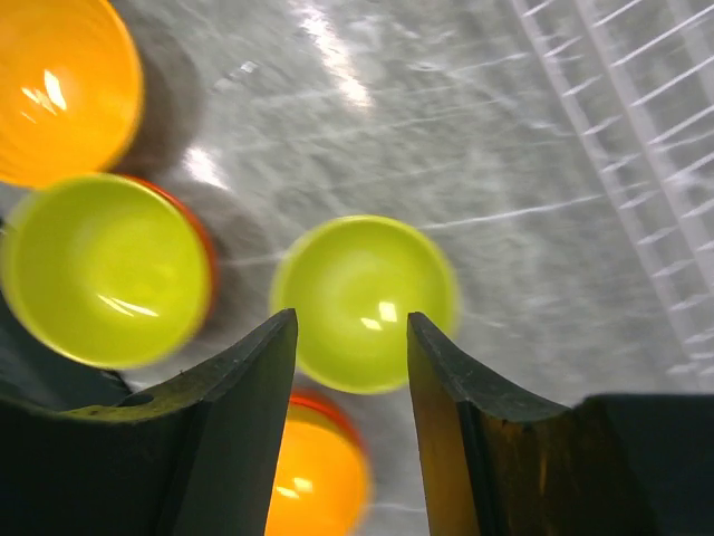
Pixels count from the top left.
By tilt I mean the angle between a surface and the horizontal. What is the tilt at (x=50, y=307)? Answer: 76 degrees
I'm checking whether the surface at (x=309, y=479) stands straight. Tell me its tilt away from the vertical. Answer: 69 degrees
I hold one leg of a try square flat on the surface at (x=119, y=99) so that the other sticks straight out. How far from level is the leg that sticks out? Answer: 77 degrees
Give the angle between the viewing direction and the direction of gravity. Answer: 10 degrees
